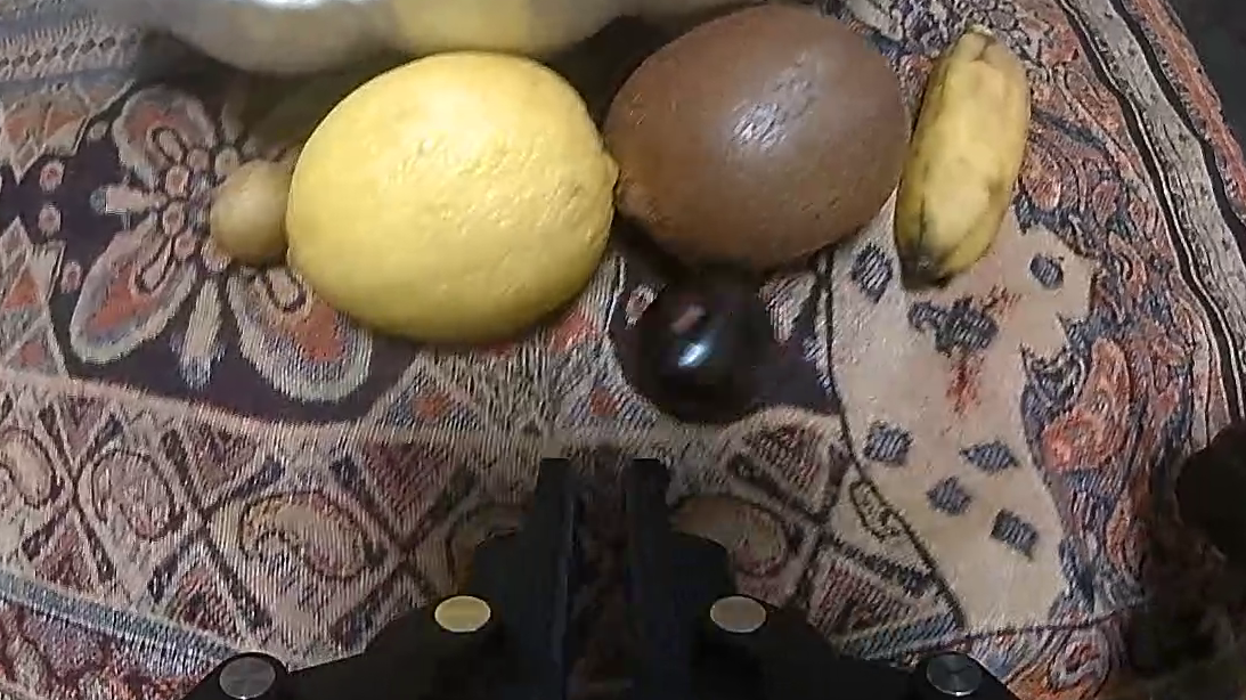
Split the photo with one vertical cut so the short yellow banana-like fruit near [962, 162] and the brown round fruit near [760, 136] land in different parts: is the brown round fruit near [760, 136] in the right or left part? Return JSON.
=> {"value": "left"}
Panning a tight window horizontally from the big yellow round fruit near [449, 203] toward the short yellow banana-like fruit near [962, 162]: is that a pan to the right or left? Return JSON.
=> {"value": "right"}
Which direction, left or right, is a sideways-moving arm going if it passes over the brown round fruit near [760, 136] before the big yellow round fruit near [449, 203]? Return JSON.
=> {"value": "left"}
